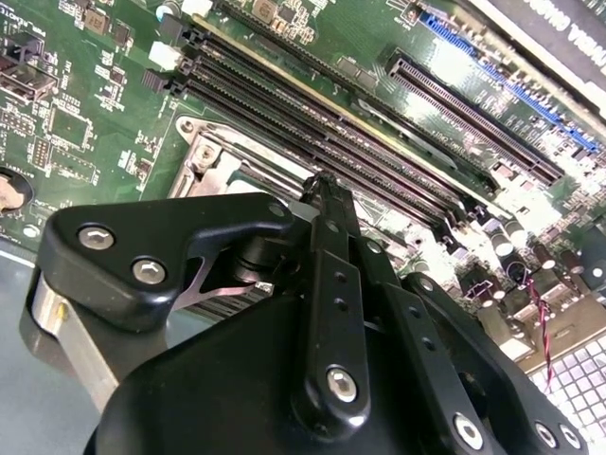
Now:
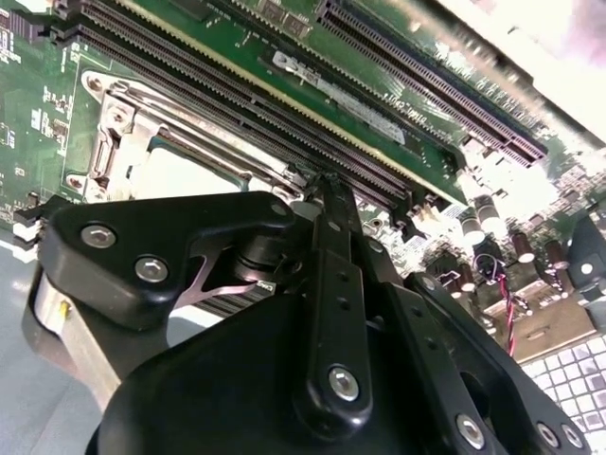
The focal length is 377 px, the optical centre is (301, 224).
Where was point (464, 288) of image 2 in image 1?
[495, 296]
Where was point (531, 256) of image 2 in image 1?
[552, 263]
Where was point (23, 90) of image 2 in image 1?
[119, 134]
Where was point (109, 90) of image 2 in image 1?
[200, 131]
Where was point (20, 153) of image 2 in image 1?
[100, 189]
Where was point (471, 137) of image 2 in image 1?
[500, 164]
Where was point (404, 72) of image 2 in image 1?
[452, 112]
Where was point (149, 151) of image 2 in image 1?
[228, 183]
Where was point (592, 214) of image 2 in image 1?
[598, 225]
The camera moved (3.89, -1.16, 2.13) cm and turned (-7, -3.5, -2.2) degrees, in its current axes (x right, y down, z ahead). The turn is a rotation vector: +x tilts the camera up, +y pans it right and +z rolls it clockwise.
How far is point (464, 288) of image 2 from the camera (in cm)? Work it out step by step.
Match in image 1: (495, 296)
Lens distortion: small
Corrected for the turn = (495, 296) rotated by (7, 3.5, 2.2) degrees = (519, 259)
Parallax in x = 519 - 464 = 55 px
Pixels from centre = 519 - 301 = 218 px
Depth = (focal length * move right - pixels from centre * move ahead) / parallax = (377 * 3.89 - 218 * 2.13) / 55 = (1466.53 - 464.34) / 55 = 1002.19 / 55 = 18.2 cm
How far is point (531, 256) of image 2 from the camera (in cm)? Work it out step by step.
Match in image 1: (552, 263)
Lens distortion: small
Corrected for the turn = (552, 263) rotated by (7, 3.5, 2.2) degrees = (584, 228)
Parallax in x = 584 - 531 = 53 px
Pixels from centre = 584 - 301 = 283 px
Depth = (focal length * move right - pixels from centre * move ahead) / parallax = (377 * 3.89 - 283 * 2.13) / 53 = (1466.53 - 602.79) / 53 = 863.74 / 53 = 16.3 cm
